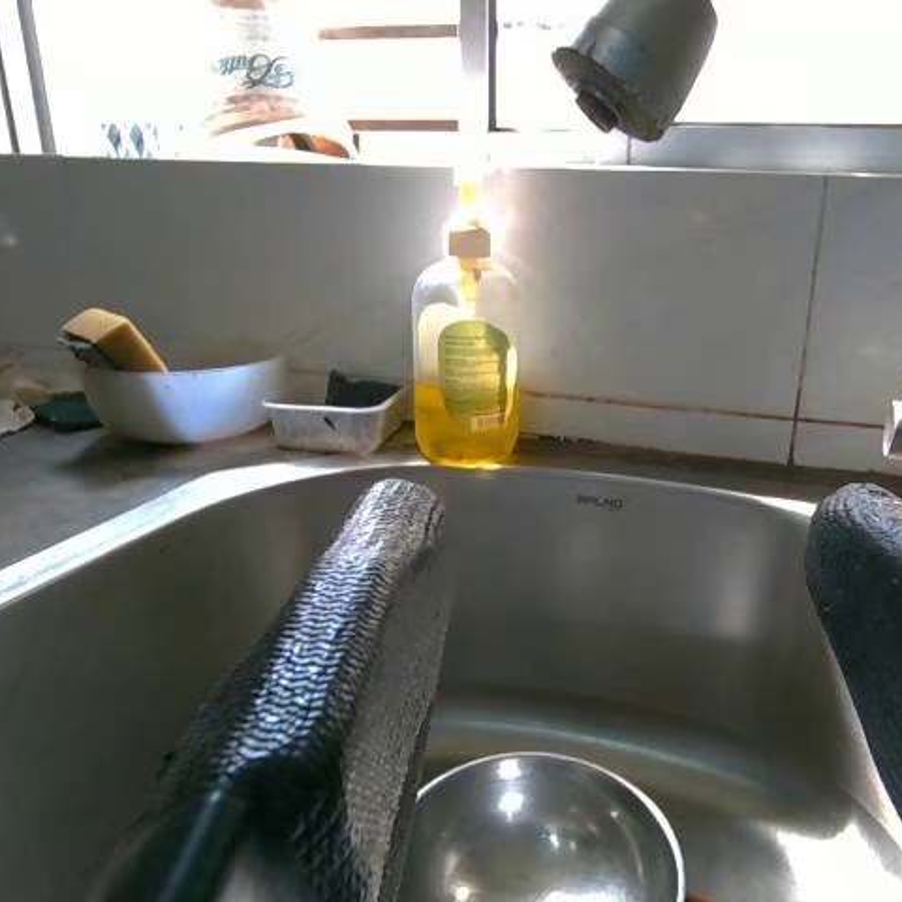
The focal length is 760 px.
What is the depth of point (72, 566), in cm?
34.4
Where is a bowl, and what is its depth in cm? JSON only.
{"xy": [183, 404], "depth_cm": 48.5}
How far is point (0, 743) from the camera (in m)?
0.311
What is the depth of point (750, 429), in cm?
51.4
